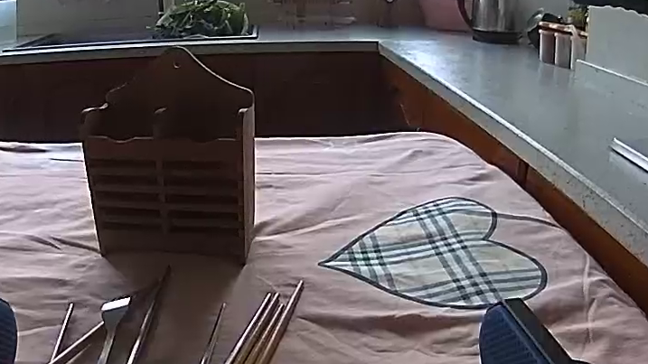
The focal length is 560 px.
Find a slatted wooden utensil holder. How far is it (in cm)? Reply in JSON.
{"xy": [170, 140], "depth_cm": 46.9}
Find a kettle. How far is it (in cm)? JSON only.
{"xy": [492, 17], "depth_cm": 151.0}
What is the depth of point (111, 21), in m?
2.05
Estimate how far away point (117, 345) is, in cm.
37.2
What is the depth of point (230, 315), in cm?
41.0
